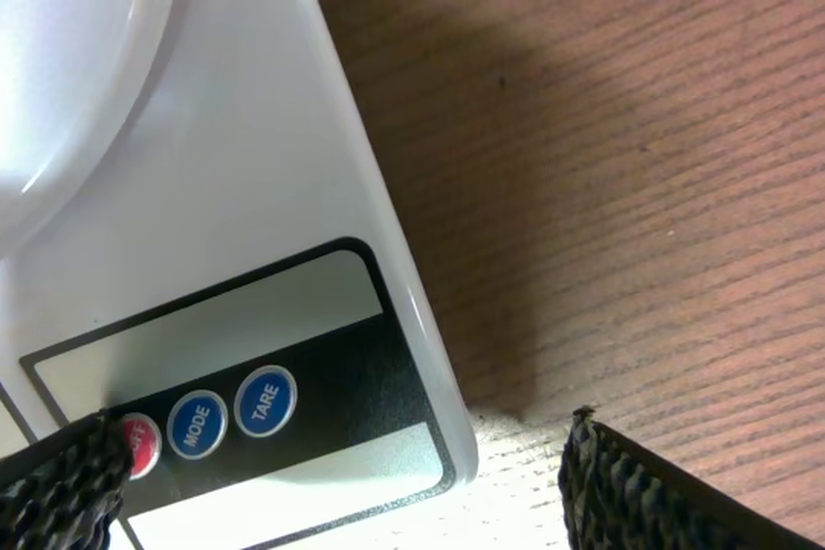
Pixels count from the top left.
If the end effector wanted to touch the white kitchen scale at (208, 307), how should it shift along each of its own axes?
[A] 1 in left, 1 in down, 0 in forward
[B] 1 in right, 1 in up, 0 in forward
[C] 1 in right, 1 in down, 0 in forward
[D] 1 in left, 1 in up, 0 in forward
=> [D] 1 in left, 1 in up, 0 in forward
From where this photo was taken, how far away is the red button?
[A] 4 in
[B] 2 in
[C] 13 in
[D] 7 in
=> [A] 4 in
Relative to where the hand is now, is the red button left or right?
[A] left
[B] right
=> [A] left
